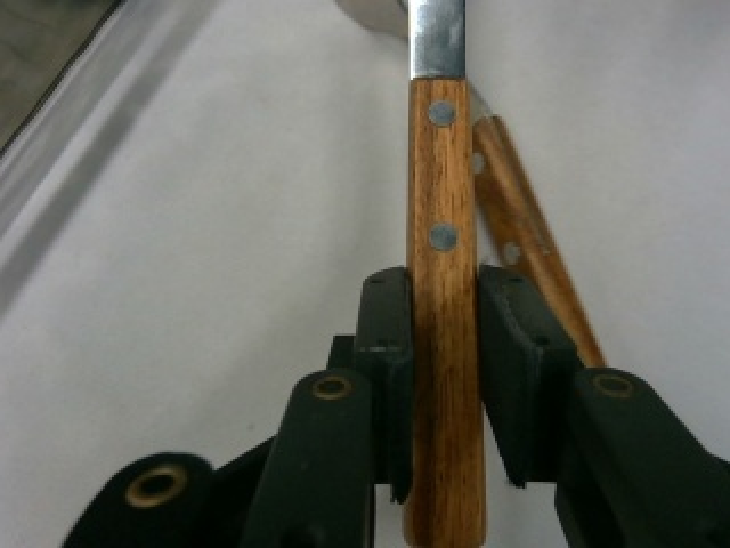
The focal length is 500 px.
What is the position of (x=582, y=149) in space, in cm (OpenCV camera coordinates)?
(6.5, -3.7, 14.2)

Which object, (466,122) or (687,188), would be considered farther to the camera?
(687,188)

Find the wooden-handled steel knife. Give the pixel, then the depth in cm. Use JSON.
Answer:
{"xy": [441, 229], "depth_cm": 8.7}

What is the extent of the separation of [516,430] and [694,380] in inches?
3.35

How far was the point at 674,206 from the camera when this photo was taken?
0.137 metres

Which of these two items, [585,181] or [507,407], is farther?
[585,181]

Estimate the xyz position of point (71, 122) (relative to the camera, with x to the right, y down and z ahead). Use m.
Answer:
(-0.084, -0.044, 0.149)

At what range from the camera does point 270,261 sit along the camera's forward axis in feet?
0.449

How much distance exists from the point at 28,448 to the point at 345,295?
0.086m

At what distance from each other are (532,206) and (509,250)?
0.040ft

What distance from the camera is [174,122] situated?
0.149m

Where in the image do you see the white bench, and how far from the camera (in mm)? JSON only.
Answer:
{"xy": [204, 286], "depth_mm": 136}

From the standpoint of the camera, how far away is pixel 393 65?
15.1 centimetres

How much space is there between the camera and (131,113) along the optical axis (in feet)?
0.491

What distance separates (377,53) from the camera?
0.153 m

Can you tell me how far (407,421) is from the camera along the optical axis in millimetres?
70

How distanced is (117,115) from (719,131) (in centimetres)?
18.0

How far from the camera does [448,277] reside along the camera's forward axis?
8.5cm
